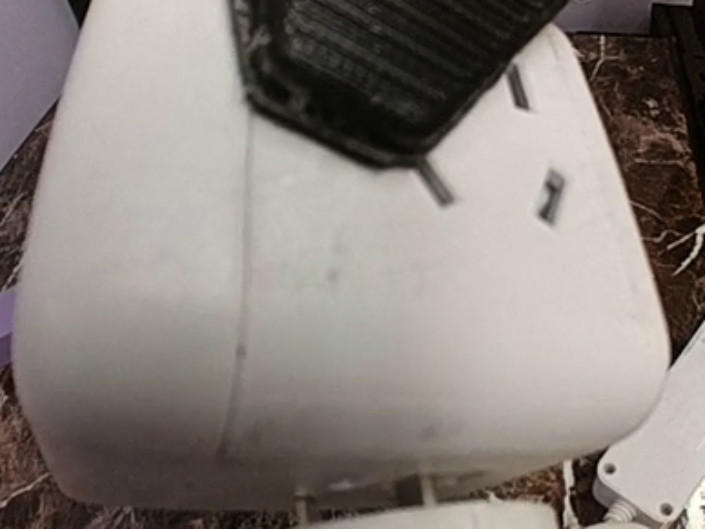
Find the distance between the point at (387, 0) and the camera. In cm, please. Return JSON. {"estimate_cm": 4.9}
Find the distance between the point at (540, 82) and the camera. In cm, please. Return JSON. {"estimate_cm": 6.2}
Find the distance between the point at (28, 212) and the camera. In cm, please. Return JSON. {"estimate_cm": 57.3}
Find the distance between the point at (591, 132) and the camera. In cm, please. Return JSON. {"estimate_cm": 6.2}
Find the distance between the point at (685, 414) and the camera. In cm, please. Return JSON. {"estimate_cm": 28.4}
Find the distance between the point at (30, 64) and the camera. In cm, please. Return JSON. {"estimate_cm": 69.9}
